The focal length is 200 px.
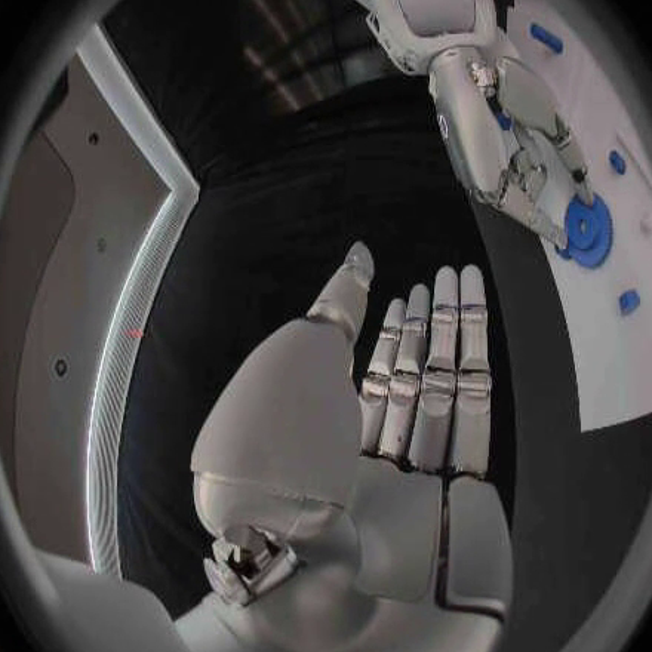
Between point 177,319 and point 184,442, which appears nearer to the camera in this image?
point 184,442

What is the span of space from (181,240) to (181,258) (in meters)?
0.195

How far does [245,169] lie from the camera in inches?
49.91

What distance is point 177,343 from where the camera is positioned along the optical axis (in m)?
0.775

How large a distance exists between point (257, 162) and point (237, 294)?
0.990 metres

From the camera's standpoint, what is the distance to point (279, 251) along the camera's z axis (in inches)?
31.03

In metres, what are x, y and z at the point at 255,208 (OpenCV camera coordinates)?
(-0.376, -0.502, 0.985)

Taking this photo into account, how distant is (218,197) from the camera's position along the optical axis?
3.959 ft

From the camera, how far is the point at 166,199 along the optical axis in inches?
43.87

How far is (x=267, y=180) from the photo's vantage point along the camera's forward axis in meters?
1.082

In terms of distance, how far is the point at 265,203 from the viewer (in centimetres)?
97.0

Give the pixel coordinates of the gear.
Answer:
(587, 228)

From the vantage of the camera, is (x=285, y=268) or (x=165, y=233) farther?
(x=165, y=233)

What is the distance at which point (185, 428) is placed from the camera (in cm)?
61.1

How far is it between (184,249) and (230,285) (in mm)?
610

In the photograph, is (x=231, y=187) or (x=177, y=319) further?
(x=231, y=187)

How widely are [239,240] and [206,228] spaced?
0.381m

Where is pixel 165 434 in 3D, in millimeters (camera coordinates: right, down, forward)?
(-650, 338, 620)
